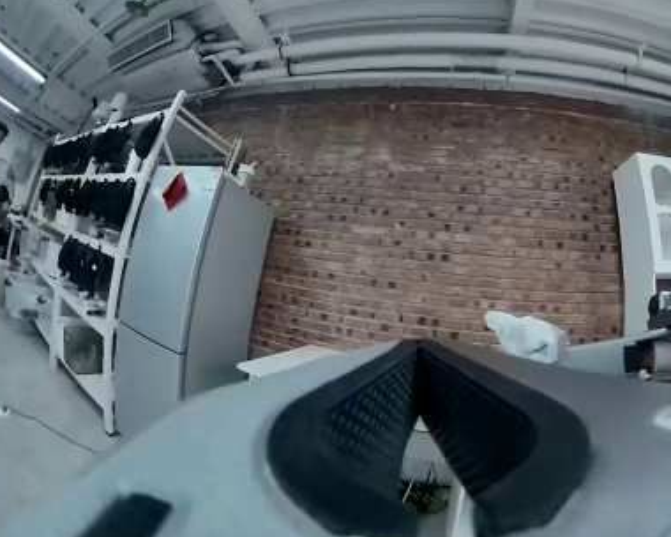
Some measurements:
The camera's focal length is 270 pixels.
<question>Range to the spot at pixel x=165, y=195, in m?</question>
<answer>1.25 m</answer>
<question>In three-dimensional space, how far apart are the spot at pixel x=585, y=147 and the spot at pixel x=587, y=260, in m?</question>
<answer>0.75 m</answer>
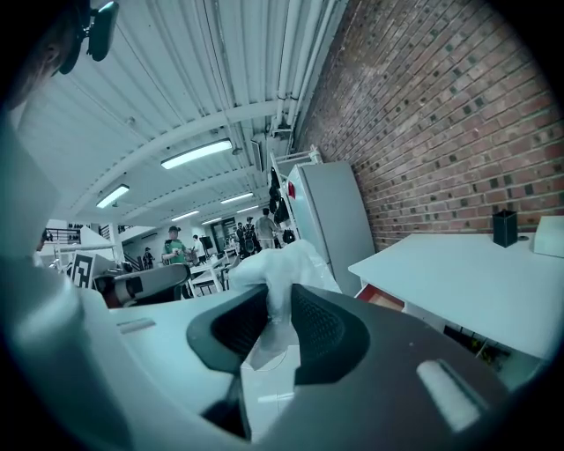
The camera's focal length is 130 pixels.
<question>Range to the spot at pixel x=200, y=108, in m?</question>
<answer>1.31 m</answer>
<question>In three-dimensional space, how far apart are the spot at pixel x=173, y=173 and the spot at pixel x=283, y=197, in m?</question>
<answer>2.71 m</answer>
